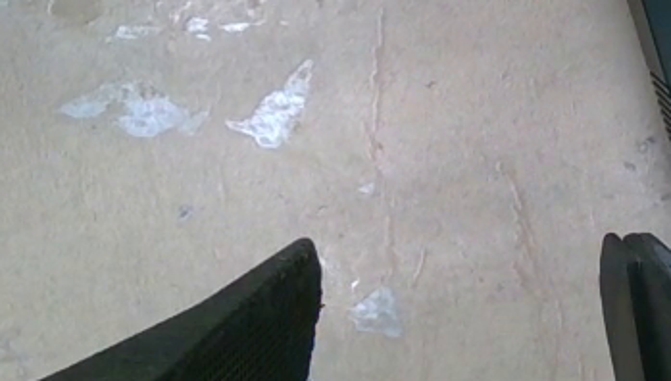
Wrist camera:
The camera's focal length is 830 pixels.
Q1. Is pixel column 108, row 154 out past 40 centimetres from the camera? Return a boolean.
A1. False

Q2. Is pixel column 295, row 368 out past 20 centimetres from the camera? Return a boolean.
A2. False

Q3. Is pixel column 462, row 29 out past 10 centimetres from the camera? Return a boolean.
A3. True

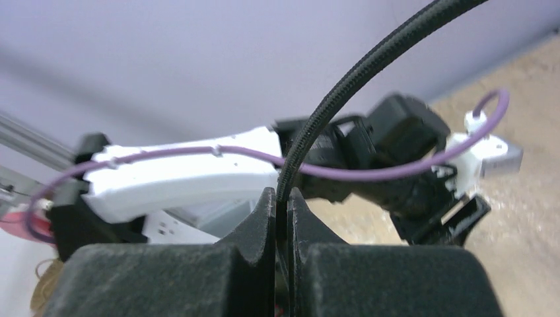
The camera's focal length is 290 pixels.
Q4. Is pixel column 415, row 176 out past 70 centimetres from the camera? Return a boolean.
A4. False

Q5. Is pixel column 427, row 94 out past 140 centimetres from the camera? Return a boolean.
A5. False

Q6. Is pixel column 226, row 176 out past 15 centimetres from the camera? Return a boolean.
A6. True

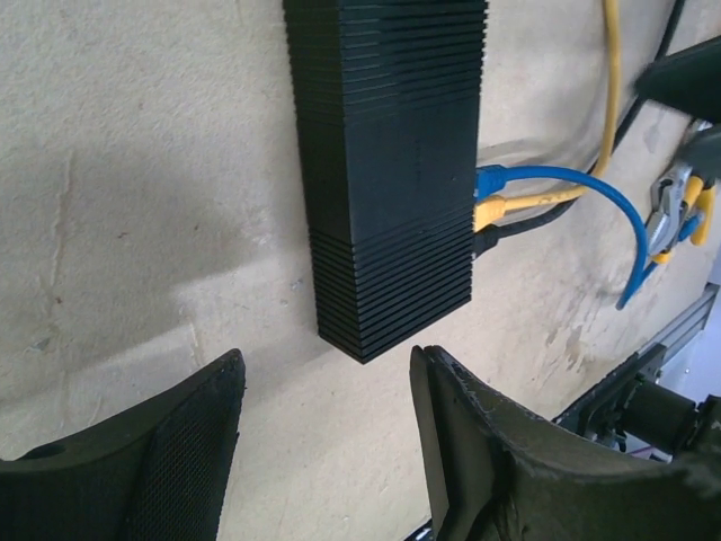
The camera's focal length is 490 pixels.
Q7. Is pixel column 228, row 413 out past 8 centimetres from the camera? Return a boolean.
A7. True

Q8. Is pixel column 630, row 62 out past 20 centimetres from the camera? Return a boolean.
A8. True

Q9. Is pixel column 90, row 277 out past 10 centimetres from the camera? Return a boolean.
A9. True

